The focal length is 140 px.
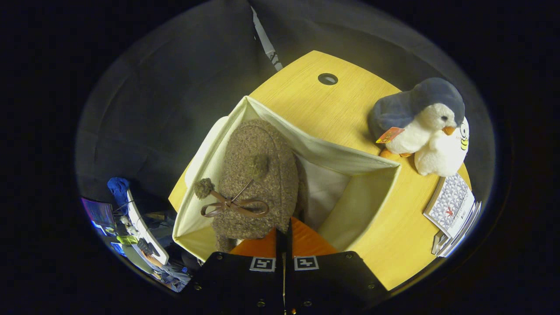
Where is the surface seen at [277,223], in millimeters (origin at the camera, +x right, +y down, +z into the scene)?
(-7, 60, 114)

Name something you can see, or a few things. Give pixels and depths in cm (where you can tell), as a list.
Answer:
- plush penguin (426, 127)
- open storage box (372, 192): 13.9 cm
- leather bow (234, 205): 11.5 cm
- shoe (258, 183): 12.4 cm
- wooden worktop (323, 109): 31.8 cm

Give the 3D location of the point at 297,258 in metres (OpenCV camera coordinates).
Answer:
(0.007, 0.065, 0.067)

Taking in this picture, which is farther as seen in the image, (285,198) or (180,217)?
(180,217)

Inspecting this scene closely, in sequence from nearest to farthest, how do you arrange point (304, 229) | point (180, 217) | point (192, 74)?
point (304, 229)
point (180, 217)
point (192, 74)

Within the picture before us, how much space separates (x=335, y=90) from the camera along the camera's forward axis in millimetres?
323

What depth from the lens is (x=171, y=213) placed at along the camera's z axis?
90.6 centimetres

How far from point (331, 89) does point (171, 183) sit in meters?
1.12

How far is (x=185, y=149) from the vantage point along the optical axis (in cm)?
70.4

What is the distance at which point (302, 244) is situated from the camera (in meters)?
0.09

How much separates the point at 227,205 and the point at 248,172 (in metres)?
0.04

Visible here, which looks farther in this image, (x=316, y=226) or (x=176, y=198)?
(x=176, y=198)

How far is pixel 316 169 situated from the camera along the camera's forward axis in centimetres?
28.4

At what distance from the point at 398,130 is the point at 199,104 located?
76.0 centimetres

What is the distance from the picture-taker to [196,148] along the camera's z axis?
2.505ft

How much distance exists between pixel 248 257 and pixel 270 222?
0.05 meters

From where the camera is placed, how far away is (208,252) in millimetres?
154

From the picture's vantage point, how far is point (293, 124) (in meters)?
0.33
